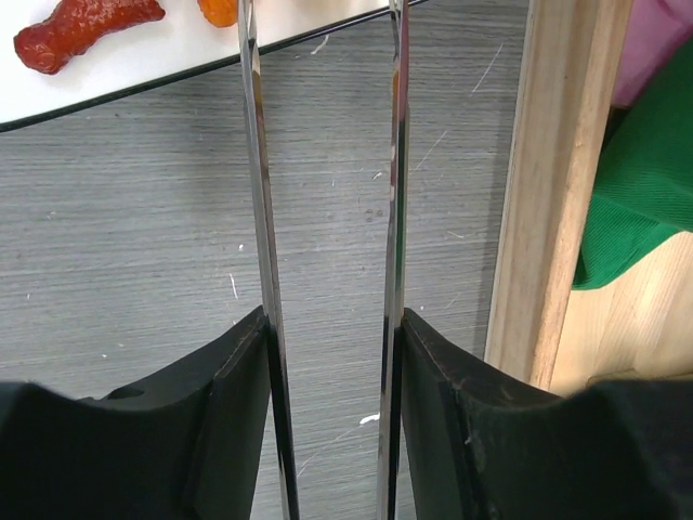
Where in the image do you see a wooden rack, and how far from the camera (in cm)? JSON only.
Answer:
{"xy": [558, 163], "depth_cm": 21.4}

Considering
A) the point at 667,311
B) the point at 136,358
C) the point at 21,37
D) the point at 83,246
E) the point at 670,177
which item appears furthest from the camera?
the point at 667,311

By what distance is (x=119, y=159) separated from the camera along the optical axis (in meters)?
0.207

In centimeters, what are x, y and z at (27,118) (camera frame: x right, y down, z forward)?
(-12.7, -5.9, 17.0)

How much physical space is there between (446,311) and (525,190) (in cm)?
9.5

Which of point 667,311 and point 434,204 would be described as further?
point 667,311

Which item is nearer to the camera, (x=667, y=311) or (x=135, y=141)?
(x=135, y=141)

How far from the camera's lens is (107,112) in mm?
197

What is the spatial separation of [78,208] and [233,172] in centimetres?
7.9

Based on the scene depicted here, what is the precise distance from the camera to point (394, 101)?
0.749ft

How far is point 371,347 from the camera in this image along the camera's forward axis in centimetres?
28.8

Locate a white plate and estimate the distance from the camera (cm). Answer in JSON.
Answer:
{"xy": [162, 60], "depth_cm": 17.9}

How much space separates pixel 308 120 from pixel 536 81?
0.123 metres

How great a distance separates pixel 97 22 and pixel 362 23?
4.58 inches

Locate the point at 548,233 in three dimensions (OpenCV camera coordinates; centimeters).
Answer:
(11.2, -1.7, 22.8)

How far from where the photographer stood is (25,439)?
0.122 feet

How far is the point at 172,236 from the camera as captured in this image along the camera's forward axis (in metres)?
0.228

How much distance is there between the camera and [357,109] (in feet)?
0.734

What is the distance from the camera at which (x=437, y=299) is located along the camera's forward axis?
28.5 centimetres
